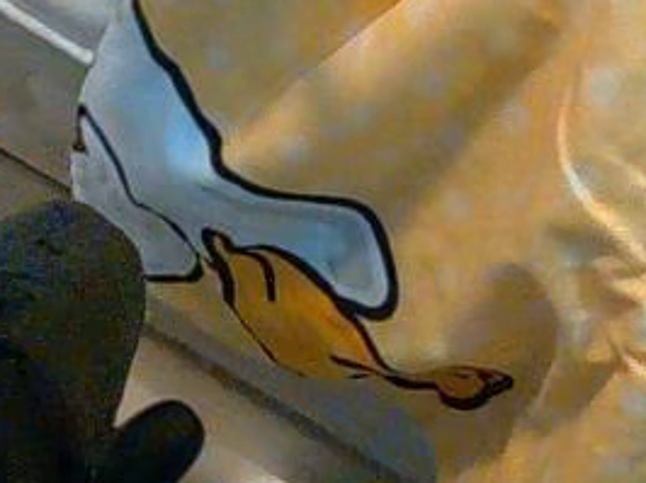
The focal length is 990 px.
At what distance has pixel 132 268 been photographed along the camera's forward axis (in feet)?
0.344

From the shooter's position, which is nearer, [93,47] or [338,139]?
[338,139]

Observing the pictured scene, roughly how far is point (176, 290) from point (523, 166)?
22.5cm

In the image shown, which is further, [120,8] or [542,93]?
[120,8]

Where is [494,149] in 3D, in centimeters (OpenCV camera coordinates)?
(5.3, -2.8, 29.8)

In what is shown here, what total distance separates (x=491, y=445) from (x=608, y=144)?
0.570ft

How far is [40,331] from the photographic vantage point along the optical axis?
8.1cm

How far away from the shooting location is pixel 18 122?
0.593m

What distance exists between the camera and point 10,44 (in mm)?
487

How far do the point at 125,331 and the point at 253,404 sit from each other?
0.755 m

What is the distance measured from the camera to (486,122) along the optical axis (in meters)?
0.298

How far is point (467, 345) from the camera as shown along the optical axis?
0.334 meters

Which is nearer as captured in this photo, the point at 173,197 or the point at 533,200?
the point at 533,200

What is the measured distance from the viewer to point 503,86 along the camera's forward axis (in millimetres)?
291

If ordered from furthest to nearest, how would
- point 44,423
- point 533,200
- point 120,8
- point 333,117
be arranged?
point 120,8 → point 333,117 → point 533,200 → point 44,423

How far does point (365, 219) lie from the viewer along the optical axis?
0.352 meters

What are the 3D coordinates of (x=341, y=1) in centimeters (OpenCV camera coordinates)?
(0.6, -7.7, 31.2)

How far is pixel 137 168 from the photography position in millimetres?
407

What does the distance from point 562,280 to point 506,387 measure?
94 millimetres

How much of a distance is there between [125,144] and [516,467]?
201 mm

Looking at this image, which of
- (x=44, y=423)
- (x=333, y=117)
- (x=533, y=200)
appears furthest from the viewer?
(x=333, y=117)

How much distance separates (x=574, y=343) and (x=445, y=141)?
75 mm

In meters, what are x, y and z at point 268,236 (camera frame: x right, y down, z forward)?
(-0.021, -0.002, 0.386)
